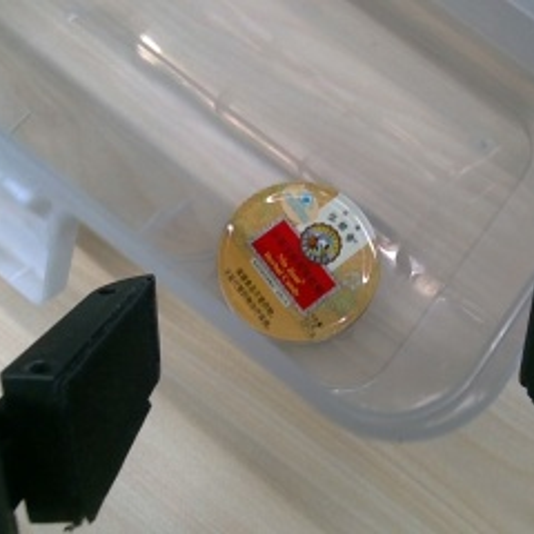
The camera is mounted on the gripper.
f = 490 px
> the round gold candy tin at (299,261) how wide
6.8 centimeters or so.
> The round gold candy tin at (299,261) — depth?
It's about 20.7 centimeters away.
